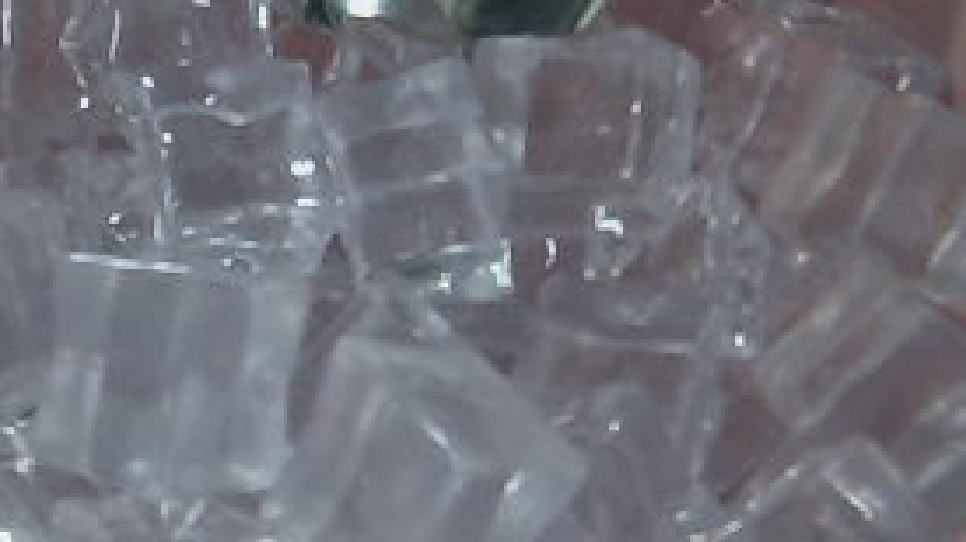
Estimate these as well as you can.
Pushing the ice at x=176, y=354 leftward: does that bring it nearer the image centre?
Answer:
no
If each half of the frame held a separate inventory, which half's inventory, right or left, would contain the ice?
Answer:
left
